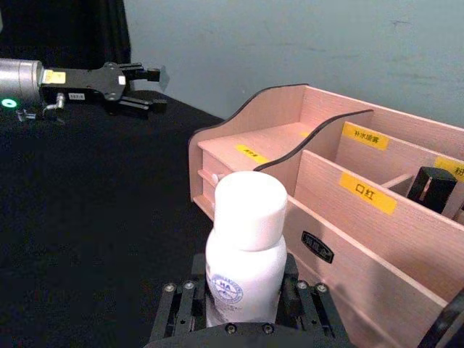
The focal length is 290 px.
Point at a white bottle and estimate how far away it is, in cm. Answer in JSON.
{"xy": [245, 244], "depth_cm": 12.2}
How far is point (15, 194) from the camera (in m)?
0.37
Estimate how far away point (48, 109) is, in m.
0.34
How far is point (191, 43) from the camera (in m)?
0.69
